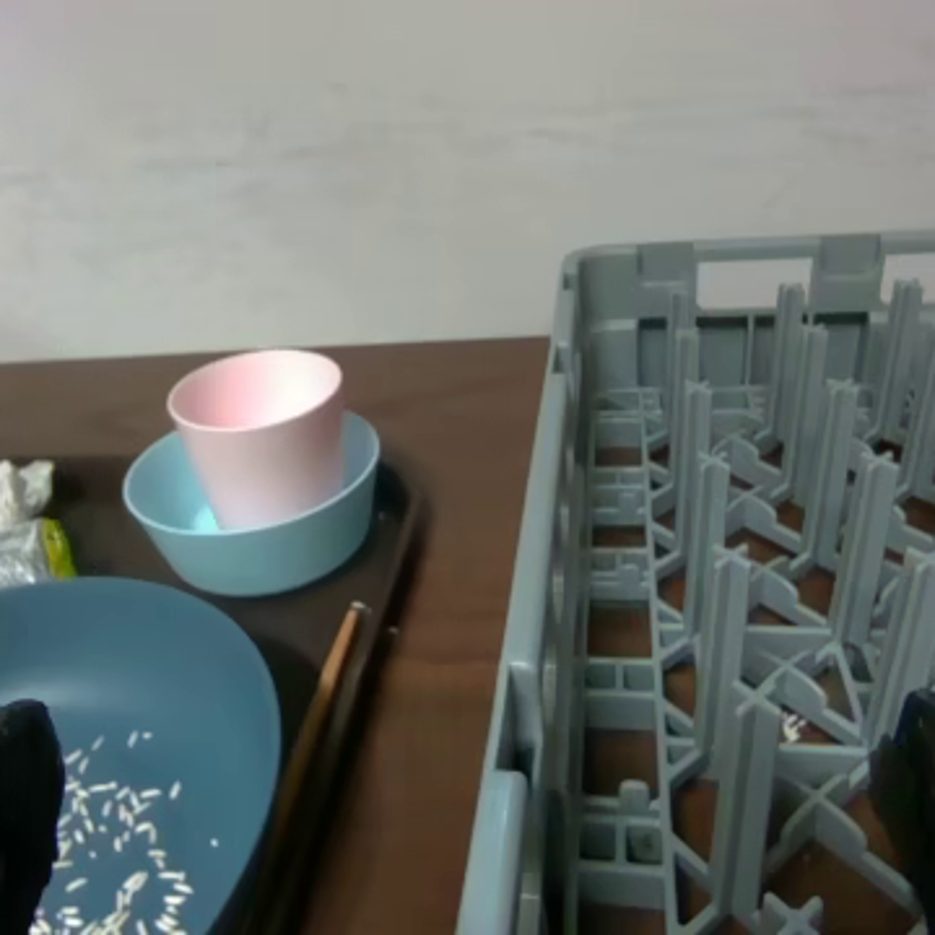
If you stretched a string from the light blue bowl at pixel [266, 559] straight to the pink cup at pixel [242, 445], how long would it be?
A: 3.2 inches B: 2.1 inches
B

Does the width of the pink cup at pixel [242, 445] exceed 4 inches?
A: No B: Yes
A

